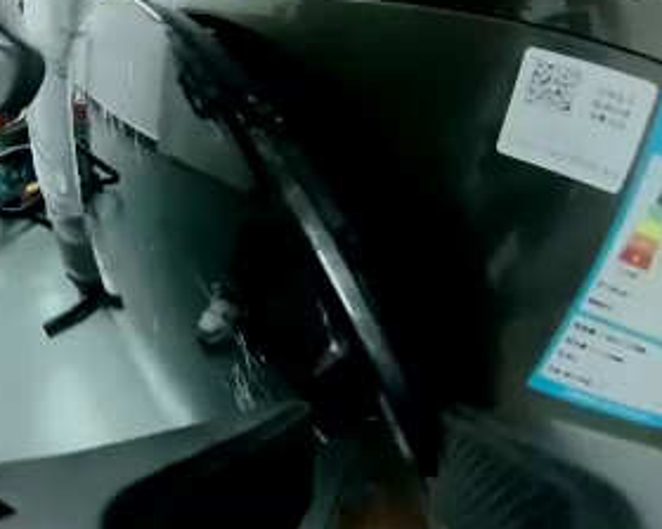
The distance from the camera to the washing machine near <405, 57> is 0.101 m.
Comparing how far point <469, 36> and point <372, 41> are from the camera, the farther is point <372, 41>.
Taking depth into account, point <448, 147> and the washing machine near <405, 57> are 0.033 m apart.
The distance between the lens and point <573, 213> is 0.087 m.
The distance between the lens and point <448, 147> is 0.104 m.
